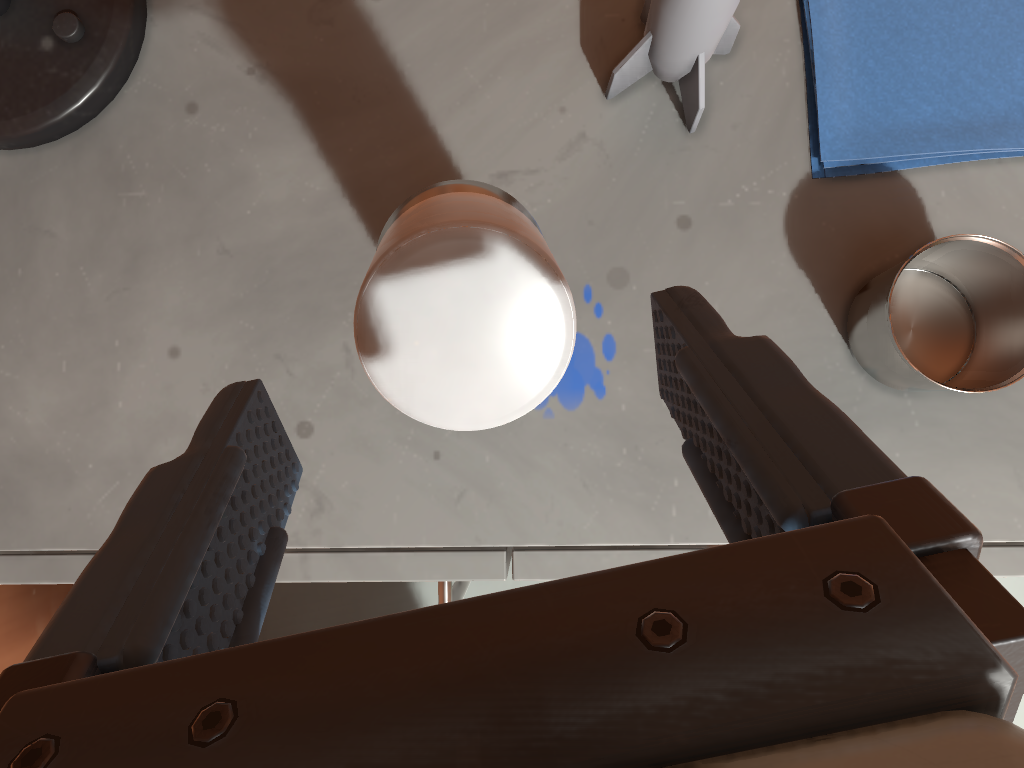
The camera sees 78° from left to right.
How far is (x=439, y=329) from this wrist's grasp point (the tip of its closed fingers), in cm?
3.0

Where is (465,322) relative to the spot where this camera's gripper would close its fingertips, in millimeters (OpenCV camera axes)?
(-2, -17, 24)

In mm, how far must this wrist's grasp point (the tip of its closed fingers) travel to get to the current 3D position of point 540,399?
42

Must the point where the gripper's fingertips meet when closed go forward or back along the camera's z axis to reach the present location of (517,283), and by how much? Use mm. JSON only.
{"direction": "forward", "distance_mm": 20}

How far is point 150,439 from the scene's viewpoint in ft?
1.240

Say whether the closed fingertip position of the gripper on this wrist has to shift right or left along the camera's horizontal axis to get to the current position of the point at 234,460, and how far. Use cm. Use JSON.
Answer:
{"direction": "left", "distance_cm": 4.2}

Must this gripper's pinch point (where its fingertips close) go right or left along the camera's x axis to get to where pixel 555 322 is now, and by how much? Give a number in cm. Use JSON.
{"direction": "right", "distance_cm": 2.3}

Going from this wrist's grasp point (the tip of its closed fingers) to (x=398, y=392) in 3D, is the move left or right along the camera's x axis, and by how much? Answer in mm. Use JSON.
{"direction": "left", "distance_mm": 22}

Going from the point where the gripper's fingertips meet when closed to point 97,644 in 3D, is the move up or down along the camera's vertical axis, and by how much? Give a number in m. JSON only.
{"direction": "down", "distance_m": 0.035}

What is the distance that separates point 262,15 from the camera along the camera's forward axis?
396mm

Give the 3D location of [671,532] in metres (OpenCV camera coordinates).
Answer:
(0.091, 0.085, 0.362)

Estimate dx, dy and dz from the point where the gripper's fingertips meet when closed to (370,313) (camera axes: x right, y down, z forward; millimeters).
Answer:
(-28, -20, 21)

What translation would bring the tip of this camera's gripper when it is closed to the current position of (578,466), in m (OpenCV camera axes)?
(0.049, 0.047, 0.214)

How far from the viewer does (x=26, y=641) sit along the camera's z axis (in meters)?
0.775

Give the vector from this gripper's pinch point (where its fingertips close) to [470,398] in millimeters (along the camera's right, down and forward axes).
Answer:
(-2, 4, 34)

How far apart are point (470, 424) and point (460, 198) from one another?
71mm

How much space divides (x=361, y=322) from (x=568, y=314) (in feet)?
0.189

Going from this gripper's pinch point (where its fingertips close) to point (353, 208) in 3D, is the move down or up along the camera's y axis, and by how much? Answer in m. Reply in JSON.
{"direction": "up", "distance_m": 0.107}

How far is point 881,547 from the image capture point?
6.2 centimetres

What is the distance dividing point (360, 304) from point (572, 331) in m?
0.060
